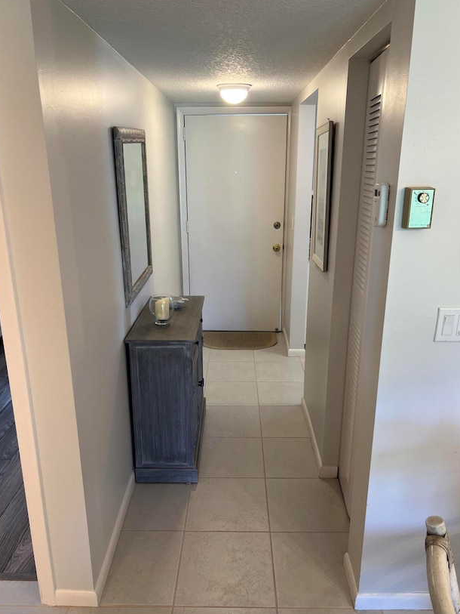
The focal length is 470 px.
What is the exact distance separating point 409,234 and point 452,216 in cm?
14

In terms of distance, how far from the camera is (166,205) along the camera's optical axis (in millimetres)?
3578

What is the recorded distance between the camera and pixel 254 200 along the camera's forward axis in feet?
14.1

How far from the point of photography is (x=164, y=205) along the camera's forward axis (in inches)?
136

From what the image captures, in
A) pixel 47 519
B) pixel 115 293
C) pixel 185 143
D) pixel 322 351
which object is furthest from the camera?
pixel 185 143

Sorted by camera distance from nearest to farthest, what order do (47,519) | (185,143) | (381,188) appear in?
1. (381,188)
2. (47,519)
3. (185,143)

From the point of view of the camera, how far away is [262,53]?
2070 millimetres

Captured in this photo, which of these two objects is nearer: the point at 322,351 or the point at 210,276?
the point at 322,351

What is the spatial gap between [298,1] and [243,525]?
82.9 inches

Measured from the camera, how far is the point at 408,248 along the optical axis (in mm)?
1413

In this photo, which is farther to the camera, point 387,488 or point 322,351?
point 322,351

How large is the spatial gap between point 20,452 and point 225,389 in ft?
6.68

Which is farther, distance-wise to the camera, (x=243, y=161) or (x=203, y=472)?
(x=243, y=161)

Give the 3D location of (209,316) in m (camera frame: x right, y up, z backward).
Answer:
(-0.21, -0.09, -4.65)

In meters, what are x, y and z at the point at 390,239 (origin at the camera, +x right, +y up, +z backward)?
(0.49, 0.21, -1.42)

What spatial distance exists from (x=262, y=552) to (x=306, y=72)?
244 centimetres

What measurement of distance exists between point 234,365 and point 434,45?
9.76 feet

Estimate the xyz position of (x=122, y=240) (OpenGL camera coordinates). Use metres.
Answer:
(-0.50, 0.31, -2.16)

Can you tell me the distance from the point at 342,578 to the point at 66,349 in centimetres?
146

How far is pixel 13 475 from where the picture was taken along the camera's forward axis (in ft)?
8.47

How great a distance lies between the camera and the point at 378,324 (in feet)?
5.01

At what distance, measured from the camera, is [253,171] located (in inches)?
167

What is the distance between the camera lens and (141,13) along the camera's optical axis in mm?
1531
